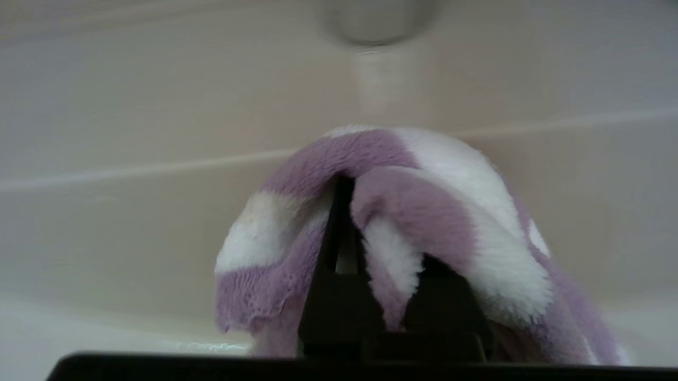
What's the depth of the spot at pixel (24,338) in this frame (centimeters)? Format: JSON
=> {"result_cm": 20.8}
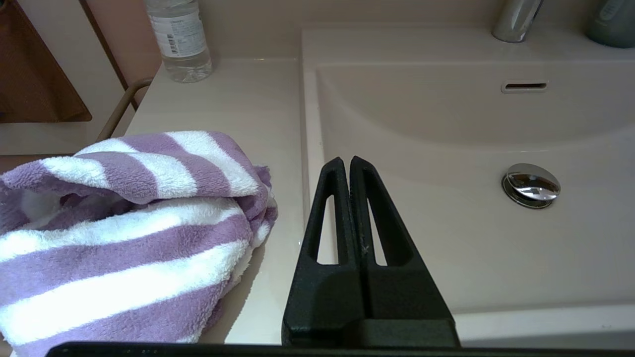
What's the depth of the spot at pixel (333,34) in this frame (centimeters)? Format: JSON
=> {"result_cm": 47.0}
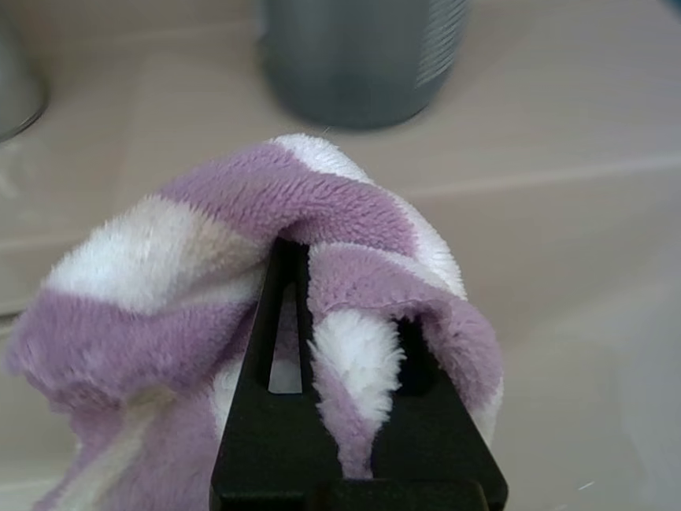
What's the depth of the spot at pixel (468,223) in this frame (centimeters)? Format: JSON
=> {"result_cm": 20.6}
